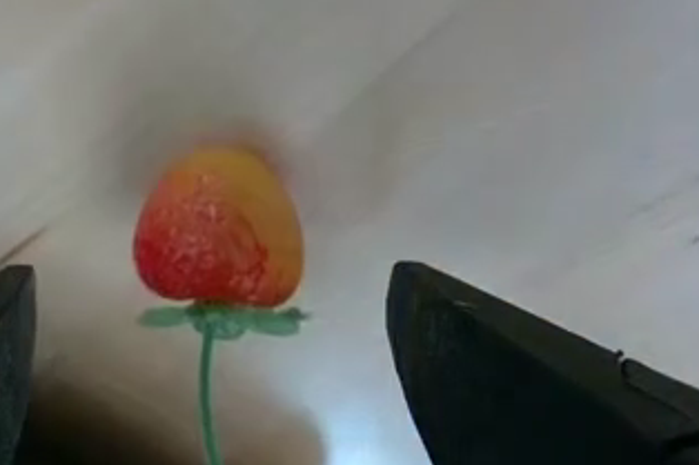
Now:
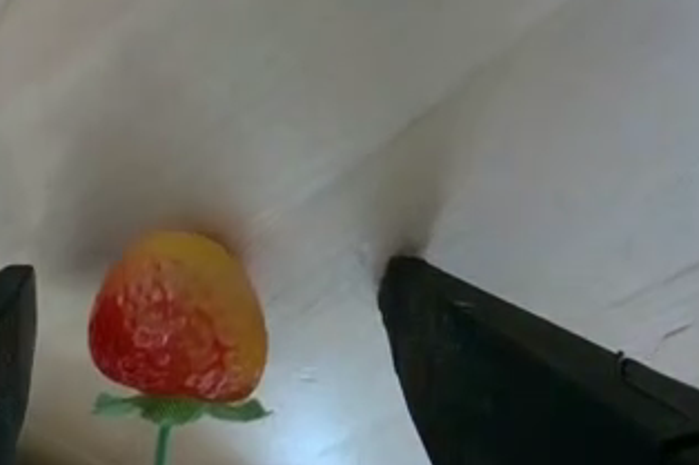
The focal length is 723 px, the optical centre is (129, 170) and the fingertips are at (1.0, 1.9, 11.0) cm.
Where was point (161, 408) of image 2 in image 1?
[204, 318]
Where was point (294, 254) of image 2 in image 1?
[325, 167]
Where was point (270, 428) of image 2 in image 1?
[308, 356]
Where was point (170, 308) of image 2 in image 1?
[212, 214]
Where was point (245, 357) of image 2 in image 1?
[284, 259]
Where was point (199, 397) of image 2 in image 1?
[241, 299]
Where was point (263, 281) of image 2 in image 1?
[297, 196]
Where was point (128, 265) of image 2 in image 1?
[172, 177]
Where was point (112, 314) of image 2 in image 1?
[157, 225]
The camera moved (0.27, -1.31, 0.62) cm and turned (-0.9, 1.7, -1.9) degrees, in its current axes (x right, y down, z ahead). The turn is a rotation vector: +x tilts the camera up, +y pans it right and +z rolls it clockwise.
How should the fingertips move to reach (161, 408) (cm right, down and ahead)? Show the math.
In image 1: (204, 318)
Lens distortion: small
Without the rotation = (204, 318) rotated by (0.9, -1.7, 1.9) degrees = (177, 308)
Shift in y = 308 - 408 = -100 px
Pixels from centre = 308 - 170 = 138 px
Depth = (focal length * move down - pixels from centre * move ahead) / shift = (723 * (-1.31) - 138 * 0.62) / (-100) = (-947.13 - 85.56) / (-100) = -1032.69 / (-100) = 10.3 cm
Right of the camera = (x - centre x) * depth / focal length = (161 - 129) * 10.3 / 723 = 0.5 cm
Down from the camera = (y - centre y) * depth / focal length = (408 - 170) * 10.3 / 723 = 3.4 cm
From the fingertips = (right, down, depth) - fingertips = (0.5, 3.4, 10.3) - (1.0, 1.9, 11.0) = (-0.5, 1.5, -0.7) cm
Between the fingers? maybe
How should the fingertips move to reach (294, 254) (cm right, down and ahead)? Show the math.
In image 1: (325, 167)
Lens distortion: small
Without the rotation = (325, 167) rotated by (0.9, -1.7, 1.9) degrees = (302, 162)
Shift in y = 162 - 254 = -92 px
Pixels from centre = 162 - 170 = -8 px
Depth = (focal length * move down - pixels from centre * move ahead) / shift = (723 * (-1.31) - (-8) * 0.62) / (-92) = (-947.13 - (-4.96)) / (-92) = -942.17 / (-92) = 10.2 cm
Right of the camera = (x - centre x) * depth / focal length = (294 - 129) * 10.2 / 723 = 2.3 cm
Down from the camera = (y - centre y) * depth / focal length = (254 - 170) * 10.2 / 723 = 1.2 cm
From the fingertips = (right, down, depth) - fingertips = (2.3, 1.2, 10.2) - (1.0, 1.9, 11.0) = (1.3, -0.7, -0.8) cm
Between the fingers? yes
